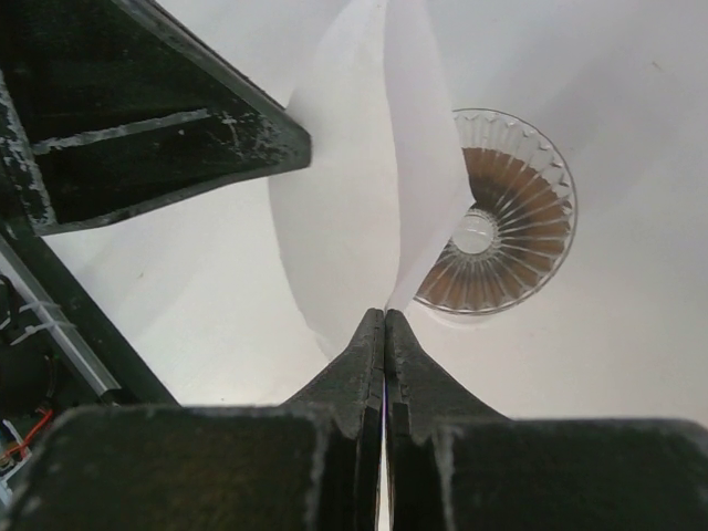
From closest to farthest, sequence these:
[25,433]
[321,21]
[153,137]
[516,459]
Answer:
[516,459] → [153,137] → [25,433] → [321,21]

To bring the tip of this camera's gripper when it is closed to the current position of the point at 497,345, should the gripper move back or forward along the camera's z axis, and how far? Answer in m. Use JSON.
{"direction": "forward", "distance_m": 0.244}

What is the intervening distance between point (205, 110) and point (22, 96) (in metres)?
0.043

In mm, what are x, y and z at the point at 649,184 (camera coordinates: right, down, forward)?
(259, -71, 397)

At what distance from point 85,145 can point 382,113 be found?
0.083 meters

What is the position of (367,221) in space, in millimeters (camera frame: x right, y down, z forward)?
(5, -15, 165)

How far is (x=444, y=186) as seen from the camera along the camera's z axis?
16.5 centimetres

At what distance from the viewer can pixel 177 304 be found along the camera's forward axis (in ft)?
1.500

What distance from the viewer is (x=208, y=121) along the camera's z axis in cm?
14.4

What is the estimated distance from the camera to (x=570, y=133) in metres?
0.420

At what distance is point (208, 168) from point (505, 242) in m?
0.178

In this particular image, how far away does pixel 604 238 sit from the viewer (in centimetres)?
39.5

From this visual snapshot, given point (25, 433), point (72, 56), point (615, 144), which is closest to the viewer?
point (72, 56)

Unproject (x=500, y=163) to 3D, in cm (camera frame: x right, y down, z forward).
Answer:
(8.8, -6.1, 28.0)

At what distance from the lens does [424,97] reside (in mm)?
156

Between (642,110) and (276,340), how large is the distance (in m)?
0.390

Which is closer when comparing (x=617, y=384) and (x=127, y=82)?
(x=127, y=82)

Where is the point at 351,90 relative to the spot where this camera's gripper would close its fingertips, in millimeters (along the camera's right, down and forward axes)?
(-11, -73, 5)

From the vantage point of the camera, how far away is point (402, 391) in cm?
8.4

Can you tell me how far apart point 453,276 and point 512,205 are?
0.055 meters

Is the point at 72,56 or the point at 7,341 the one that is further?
the point at 7,341

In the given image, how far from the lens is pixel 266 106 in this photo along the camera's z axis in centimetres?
15.0

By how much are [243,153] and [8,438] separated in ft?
1.485

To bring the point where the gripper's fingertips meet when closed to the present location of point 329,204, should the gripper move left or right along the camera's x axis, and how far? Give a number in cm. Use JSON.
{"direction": "left", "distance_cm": 1.8}

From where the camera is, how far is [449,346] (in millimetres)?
401

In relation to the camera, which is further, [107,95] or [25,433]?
[25,433]

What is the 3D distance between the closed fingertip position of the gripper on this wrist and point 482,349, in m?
0.271
